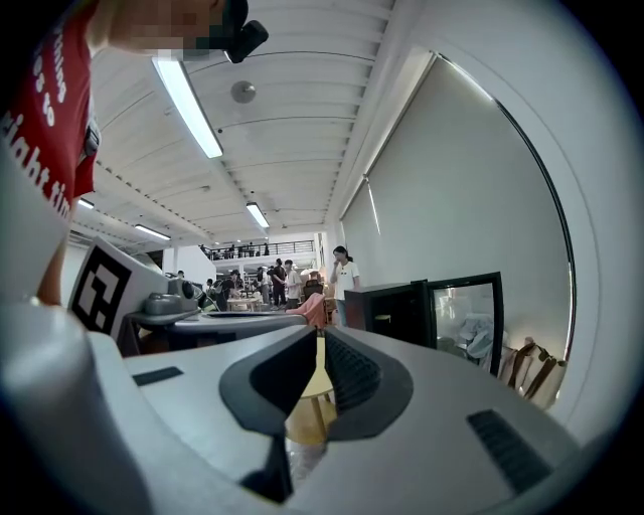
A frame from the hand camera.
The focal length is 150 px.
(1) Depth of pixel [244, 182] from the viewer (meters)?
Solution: About 2.34 m.
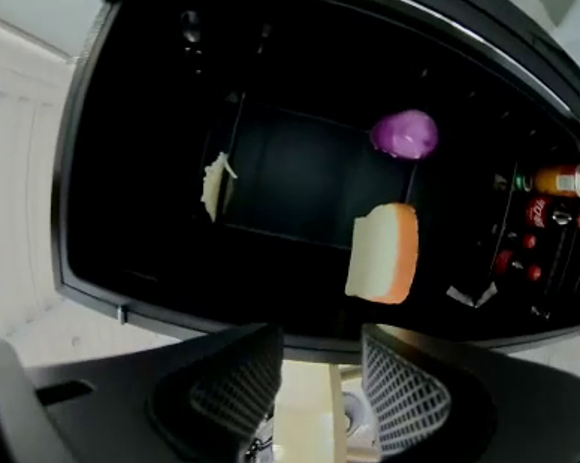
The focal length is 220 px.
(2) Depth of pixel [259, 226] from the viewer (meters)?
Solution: About 0.49 m.
